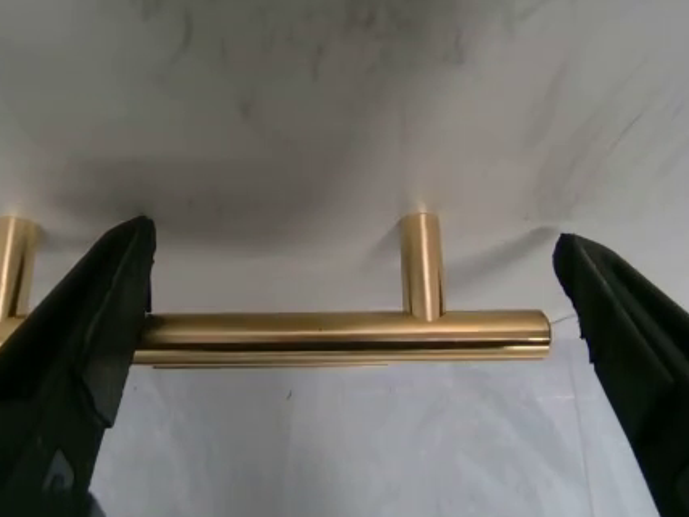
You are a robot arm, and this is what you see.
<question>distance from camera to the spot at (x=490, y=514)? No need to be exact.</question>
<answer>0.51 meters</answer>
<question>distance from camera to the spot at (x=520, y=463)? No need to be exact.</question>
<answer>0.53 meters</answer>
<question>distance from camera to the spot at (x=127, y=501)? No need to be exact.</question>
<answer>0.48 meters</answer>
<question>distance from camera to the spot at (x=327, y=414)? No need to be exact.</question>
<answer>0.52 meters</answer>
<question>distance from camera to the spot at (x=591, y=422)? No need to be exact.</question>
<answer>0.54 meters</answer>
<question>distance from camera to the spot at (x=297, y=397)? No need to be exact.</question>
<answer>0.52 meters</answer>
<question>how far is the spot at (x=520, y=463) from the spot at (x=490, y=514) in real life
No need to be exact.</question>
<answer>0.06 meters</answer>
